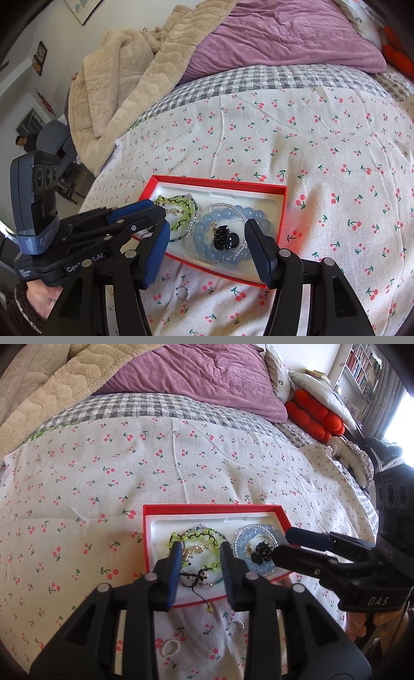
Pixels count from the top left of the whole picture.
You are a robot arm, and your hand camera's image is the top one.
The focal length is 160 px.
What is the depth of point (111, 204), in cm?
32.0
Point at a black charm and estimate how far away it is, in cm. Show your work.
Pixel: (223, 237)
Edges: (213, 238), (238, 238)
Span in the image = 238 − 213 = 25 px
True span ≈ 2.3 cm
Distance from the camera = focal length × true span / span in the image = 160 × 2.3 / 25 = 14.7 cm
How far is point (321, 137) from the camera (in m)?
0.185
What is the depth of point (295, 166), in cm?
18.6
